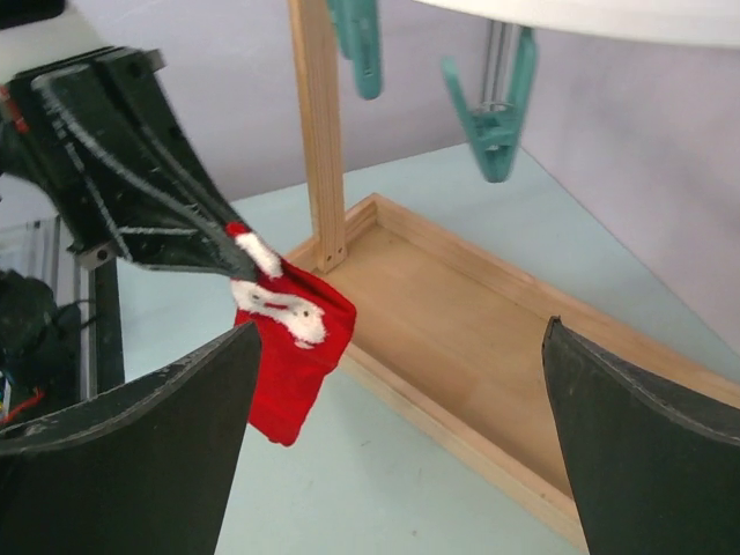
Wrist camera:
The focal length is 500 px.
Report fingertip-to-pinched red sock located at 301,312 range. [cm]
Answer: 11.1 cm
